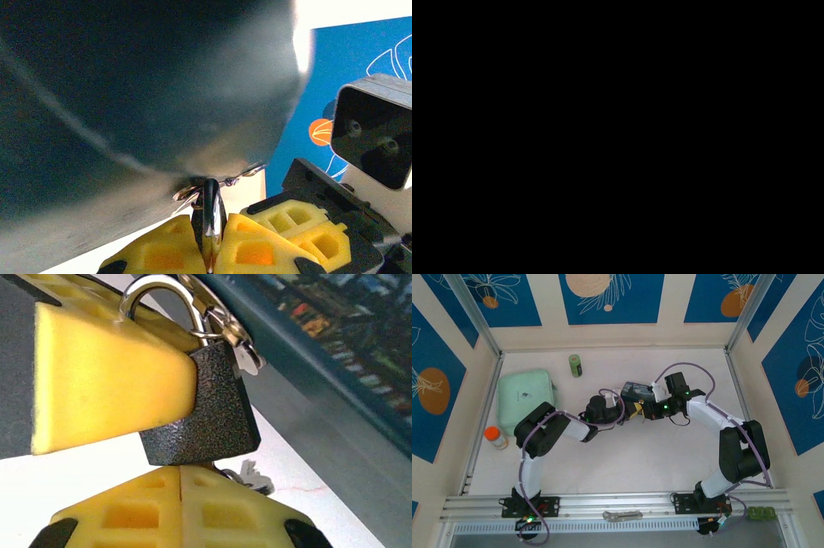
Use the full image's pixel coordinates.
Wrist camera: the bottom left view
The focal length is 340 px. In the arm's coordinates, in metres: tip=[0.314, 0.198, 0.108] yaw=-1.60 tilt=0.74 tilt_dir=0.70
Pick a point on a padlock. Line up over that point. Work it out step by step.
Padlock: at (208, 413)
Spot straight below the gripper: (275, 436)
Offset right in the image ≈ 0.012 m (as if seen from straight overhead; perspective puts the point's pixel left of the landing spot)
Offset up in the image ≈ 0.020 m
Image right, in the arm's axes = (cos(yaw), sin(yaw)) = (cos(-1.60), sin(-1.60)) = (-0.029, -1.000)
Image up, in the arm's axes = (-sin(yaw), cos(yaw)) = (1.000, -0.029)
Move = offset right × image right + offset up × image up = 0.012 × (-0.029, -1.000) + 0.020 × (1.000, -0.029) = (0.020, -0.013) m
Goal = tip + move = (0.314, 0.198) + (0.020, -0.013) = (0.334, 0.185) m
Length of the move = √(0.020² + (-0.013)²) = 0.024 m
Lined up before the move (within 0.02 m)? 0.024 ≥ 0.02, so no
